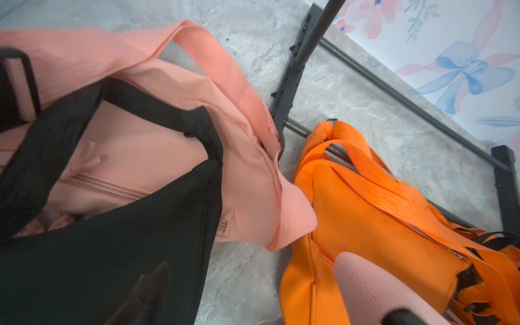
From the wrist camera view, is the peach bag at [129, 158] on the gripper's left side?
yep
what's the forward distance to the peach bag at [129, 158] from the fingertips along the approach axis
9.5 cm
